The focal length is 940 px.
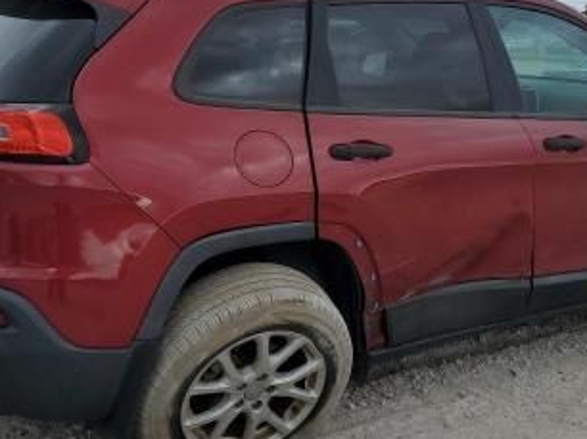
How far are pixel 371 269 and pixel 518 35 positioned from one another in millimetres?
1177

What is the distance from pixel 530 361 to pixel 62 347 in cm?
216

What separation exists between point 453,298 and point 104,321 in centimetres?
132

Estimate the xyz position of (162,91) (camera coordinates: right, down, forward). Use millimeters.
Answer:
(-377, -369, 2699)

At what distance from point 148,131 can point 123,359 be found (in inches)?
25.7

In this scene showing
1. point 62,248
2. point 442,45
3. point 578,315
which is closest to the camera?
point 62,248

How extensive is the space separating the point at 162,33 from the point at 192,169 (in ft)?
1.37

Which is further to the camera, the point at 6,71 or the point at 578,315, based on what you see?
the point at 578,315

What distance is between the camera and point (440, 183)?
3.21 m

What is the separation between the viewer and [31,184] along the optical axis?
99.1 inches

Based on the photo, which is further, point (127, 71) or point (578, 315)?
point (578, 315)

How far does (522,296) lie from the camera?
11.8 feet

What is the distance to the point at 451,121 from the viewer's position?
3281 mm

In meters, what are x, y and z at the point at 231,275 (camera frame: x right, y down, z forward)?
(-0.19, 0.17, 2.90)

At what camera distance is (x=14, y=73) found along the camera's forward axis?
2.66 metres

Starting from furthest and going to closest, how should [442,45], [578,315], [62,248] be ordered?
[578,315]
[442,45]
[62,248]

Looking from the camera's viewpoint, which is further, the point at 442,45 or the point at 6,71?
the point at 442,45

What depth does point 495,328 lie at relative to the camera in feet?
12.0

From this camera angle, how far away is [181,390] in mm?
2828

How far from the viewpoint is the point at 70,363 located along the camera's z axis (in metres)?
2.66

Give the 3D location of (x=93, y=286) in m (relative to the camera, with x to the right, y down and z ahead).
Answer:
(-0.55, 0.18, 2.61)

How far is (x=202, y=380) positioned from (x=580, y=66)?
2067 mm

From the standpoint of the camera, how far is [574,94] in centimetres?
378
